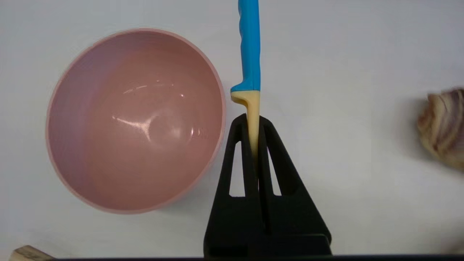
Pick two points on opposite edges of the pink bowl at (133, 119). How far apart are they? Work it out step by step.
Real size: about 14.9 cm
Edge pixels: (79, 197), (191, 44)
Apparent size = sqrt((191 - 79)^2 + (197 - 44)^2) = 190 px
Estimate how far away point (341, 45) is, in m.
0.260
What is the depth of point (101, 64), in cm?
21.0
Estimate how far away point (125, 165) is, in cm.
22.5
